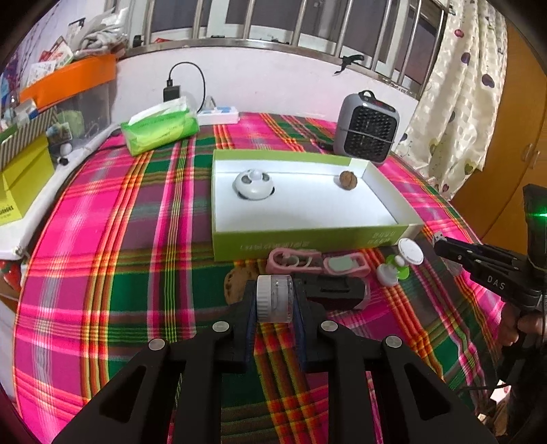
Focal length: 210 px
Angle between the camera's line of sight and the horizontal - 43°
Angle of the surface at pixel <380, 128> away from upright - 4°
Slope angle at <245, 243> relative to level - 89°
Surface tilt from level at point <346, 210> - 1°
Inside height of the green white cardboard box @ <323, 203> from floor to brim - 35 mm
